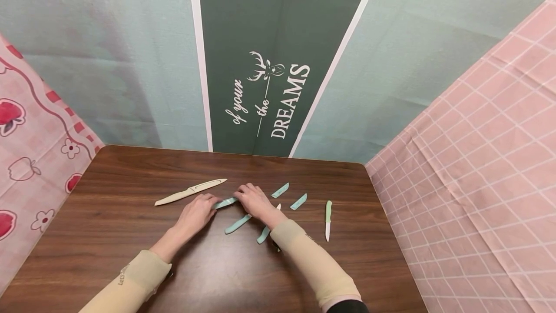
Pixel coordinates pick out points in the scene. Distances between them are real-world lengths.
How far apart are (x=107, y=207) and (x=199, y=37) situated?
1.799 ft

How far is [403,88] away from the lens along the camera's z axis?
1.829 ft

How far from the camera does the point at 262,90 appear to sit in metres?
0.53

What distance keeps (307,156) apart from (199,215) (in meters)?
0.49

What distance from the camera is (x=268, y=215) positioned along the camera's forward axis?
51.7cm

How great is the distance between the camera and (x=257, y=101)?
56.3 cm

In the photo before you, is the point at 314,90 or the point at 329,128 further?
the point at 329,128

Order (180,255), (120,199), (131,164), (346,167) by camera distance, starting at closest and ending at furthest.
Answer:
(180,255) → (120,199) → (131,164) → (346,167)

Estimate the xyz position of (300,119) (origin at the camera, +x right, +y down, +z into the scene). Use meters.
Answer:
(0.086, -0.133, 0.640)

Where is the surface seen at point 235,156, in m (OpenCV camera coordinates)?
(-0.147, 0.000, 0.769)

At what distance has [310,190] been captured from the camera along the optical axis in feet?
2.37

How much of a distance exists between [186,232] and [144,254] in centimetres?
8.4

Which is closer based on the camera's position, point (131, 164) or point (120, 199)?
point (120, 199)

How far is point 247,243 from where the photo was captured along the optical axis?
0.57 metres

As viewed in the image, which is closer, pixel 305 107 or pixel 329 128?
pixel 305 107

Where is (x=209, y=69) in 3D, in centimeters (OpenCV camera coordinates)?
(-15.5, -23.4, 48.4)

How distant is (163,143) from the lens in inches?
27.40

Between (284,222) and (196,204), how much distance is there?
228 mm

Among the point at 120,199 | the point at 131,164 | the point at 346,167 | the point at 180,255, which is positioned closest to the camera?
the point at 180,255

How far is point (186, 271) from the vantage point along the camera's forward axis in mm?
500

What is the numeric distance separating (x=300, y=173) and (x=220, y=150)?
0.32m

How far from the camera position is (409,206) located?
2.134 ft

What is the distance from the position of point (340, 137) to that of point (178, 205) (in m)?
0.60
